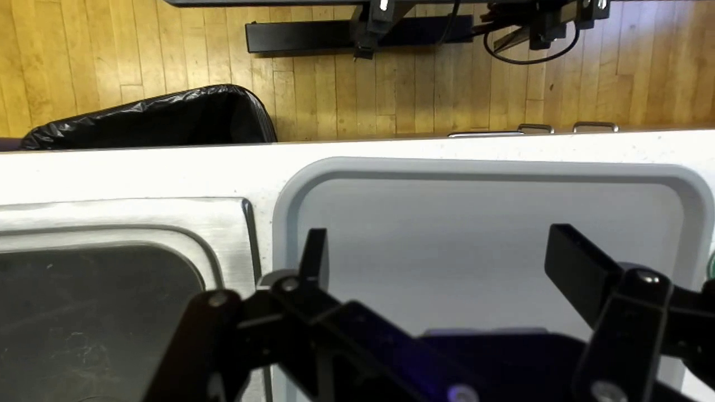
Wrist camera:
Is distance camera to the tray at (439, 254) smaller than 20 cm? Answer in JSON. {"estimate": false}
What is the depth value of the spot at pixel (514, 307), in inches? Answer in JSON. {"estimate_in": 15.5}
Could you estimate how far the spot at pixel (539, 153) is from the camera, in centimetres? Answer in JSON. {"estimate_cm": 36.8}
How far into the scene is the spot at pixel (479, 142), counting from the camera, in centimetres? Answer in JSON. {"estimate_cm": 36.1}
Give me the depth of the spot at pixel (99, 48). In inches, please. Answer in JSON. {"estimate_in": 43.6}
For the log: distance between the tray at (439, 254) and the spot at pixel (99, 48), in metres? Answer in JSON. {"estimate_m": 1.163}
